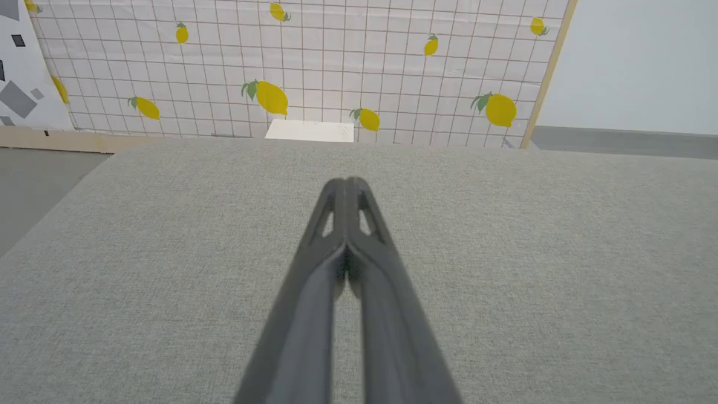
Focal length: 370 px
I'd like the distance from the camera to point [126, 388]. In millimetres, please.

213

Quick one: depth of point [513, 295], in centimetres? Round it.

28

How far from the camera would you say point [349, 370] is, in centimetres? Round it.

23

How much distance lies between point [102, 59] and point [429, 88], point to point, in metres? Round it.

0.83

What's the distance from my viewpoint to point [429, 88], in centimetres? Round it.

90

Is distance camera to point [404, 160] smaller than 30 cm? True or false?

False.

